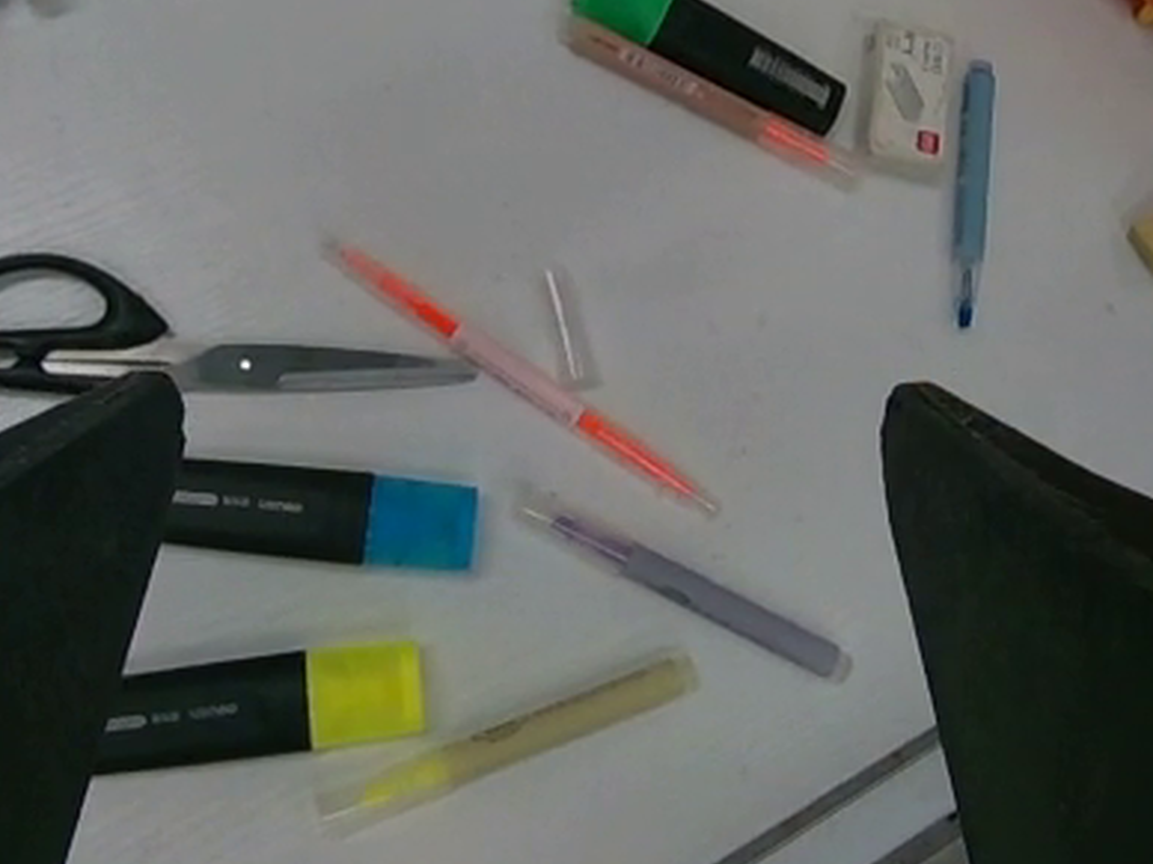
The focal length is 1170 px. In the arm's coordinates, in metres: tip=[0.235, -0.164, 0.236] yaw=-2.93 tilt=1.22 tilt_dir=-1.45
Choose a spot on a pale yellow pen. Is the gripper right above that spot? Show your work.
Pale yellow pen: pixel (670, 678)
Going straight down, the gripper lands at: (380, 546)
Gap right in the image ≈ 0.091 m
Gap up in the image ≈ -0.037 m
Image right, in the arm's axes = (cos(yaw), sin(yaw)) = (cos(-2.93), sin(-2.93)) = (-0.978, -0.210)
Image up, in the arm's axes = (-sin(yaw), cos(yaw)) = (0.210, -0.978)
Move = gap right * image right + gap up * image up = 0.091 * (-0.978, -0.210) + (-0.037) * (0.210, -0.978) = (-0.097, 0.017) m
Goal = tip + move = (0.235, -0.164) + (-0.097, 0.017) = (0.138, -0.147) m
Length of the move = sqrt((-0.097)^2 + 0.017^2) = 0.098 m
Lined up (within 0.02 m)? 0.098 >= 0.02, so no
